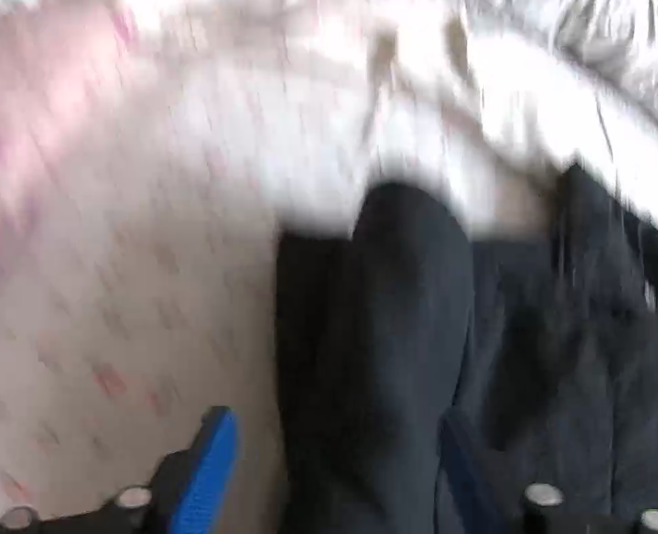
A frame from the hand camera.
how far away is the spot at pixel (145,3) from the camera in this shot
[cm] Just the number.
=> 32.2
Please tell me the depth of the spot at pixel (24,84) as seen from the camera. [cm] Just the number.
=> 20.5
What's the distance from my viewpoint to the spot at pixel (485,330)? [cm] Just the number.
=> 23.0
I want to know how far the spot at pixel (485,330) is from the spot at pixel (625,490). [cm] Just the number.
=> 14.8
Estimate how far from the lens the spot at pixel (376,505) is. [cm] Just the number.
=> 13.6
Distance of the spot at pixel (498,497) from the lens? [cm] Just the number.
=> 7.0
